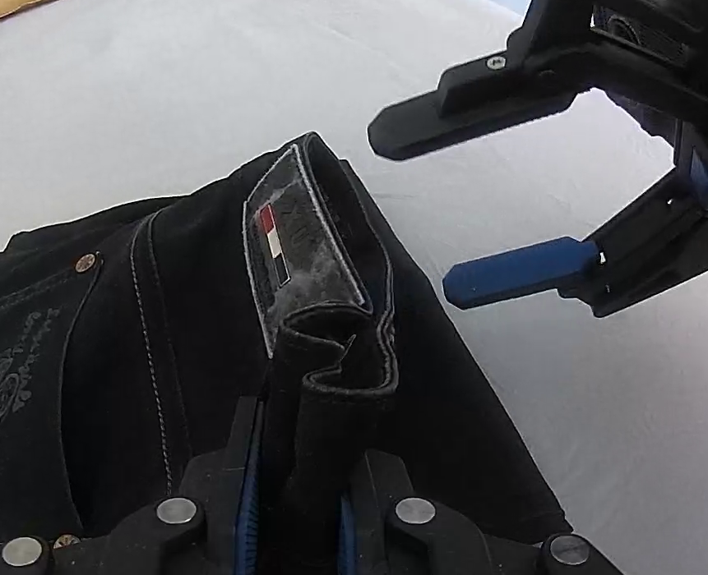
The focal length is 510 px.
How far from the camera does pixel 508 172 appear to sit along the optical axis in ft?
1.319

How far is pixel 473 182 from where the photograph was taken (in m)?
0.394

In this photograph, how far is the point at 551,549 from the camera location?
78 mm

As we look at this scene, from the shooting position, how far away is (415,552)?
7.9 centimetres

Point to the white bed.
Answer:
(162, 66)

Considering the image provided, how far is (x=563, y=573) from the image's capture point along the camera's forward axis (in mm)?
72
